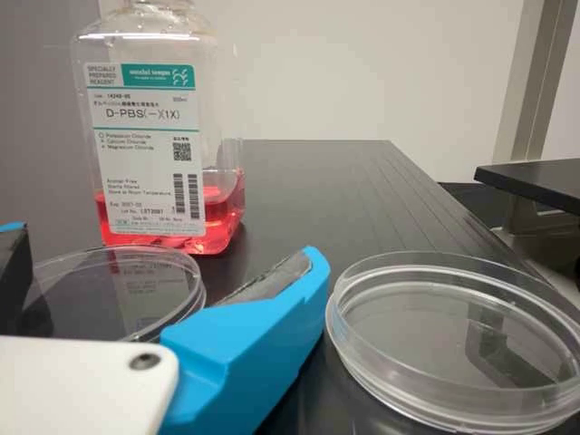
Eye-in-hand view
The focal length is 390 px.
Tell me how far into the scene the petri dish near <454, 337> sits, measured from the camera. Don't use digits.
fifteen centimetres
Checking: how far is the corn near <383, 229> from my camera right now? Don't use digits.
no corn in view
